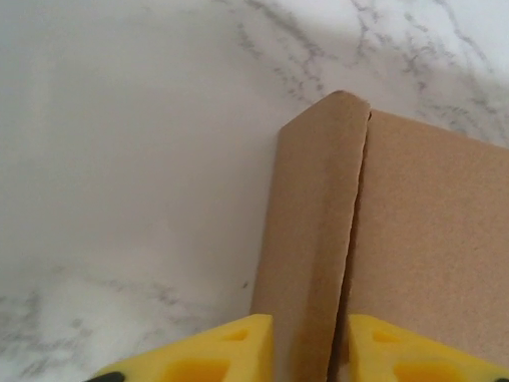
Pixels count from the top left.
From the end effector fingertips to the paper box at (488, 296) it is 6.1 cm.
